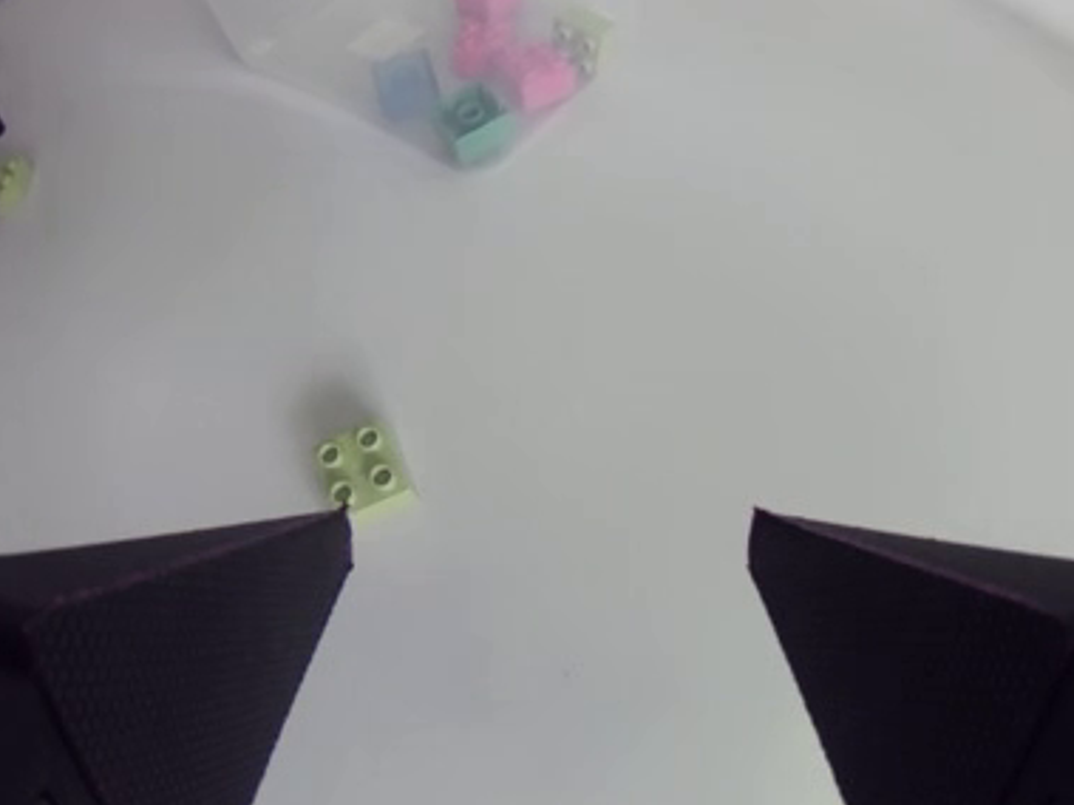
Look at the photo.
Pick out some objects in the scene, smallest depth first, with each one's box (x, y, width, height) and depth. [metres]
1. light green toy block: [315, 425, 102, 94]; 0.228 m
2. pink toy block: [451, 20, 59, 59]; 0.230 m
3. light blue toy block: [371, 48, 68, 74]; 0.267 m
4. teal toy block: [439, 85, 77, 82]; 0.286 m
5. pink toy block: [496, 43, 82, 70]; 0.286 m
6. light green toy block: [553, 6, 62, 73]; 0.291 m

